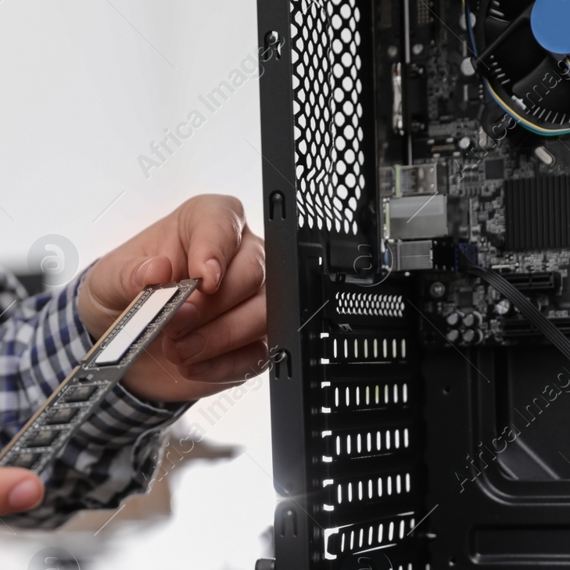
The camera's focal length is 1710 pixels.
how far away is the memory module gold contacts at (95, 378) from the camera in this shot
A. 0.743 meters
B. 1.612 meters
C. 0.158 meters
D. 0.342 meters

A

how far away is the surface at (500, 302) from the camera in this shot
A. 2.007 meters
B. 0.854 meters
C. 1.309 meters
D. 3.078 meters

B

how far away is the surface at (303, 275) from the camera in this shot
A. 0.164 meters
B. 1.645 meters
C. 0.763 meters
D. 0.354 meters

C

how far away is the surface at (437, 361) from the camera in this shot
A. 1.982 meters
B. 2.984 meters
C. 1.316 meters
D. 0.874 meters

D

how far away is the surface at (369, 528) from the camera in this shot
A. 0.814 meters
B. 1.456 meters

A

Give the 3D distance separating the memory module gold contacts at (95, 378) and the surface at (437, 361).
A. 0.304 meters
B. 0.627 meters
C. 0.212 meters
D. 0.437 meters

C

